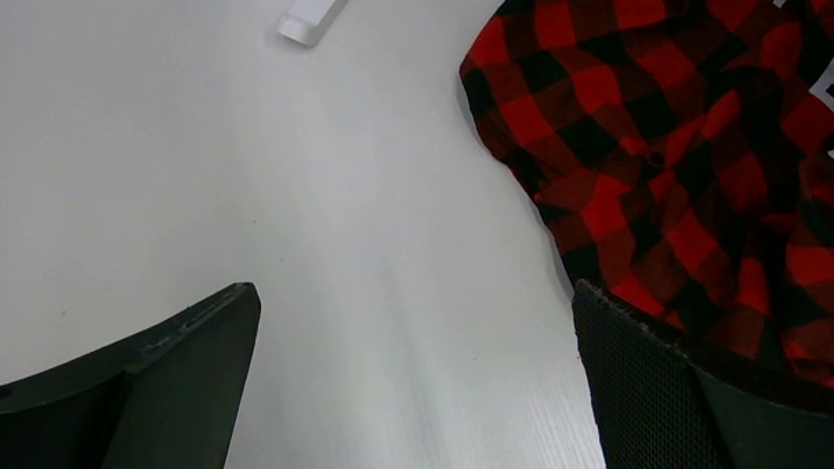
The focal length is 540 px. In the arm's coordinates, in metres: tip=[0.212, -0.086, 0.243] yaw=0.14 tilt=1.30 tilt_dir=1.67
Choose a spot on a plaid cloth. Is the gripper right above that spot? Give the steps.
Plaid cloth: pixel (649, 66)
Where the gripper would land: (365, 399)
Gap right in the image ≈ 0.252 m
Gap up in the image ≈ 0.301 m
Image right, in the arm's axes = (cos(yaw), sin(yaw)) = (cos(0.14), sin(0.14)) = (0.990, 0.140)
Image up, in the arm's axes = (-sin(yaw), cos(yaw)) = (-0.140, 0.990)
Move = gap right × image right + gap up × image up = 0.252 × (0.990, 0.140) + 0.301 × (-0.140, 0.990) = (0.207, 0.333) m
Goal = tip + move = (0.212, -0.086) + (0.207, 0.333) = (0.419, 0.247) m
Length of the move = √(0.207² + 0.333²) = 0.392 m
Lined up (within 0.02 m)? 0.392 ≥ 0.02, so no
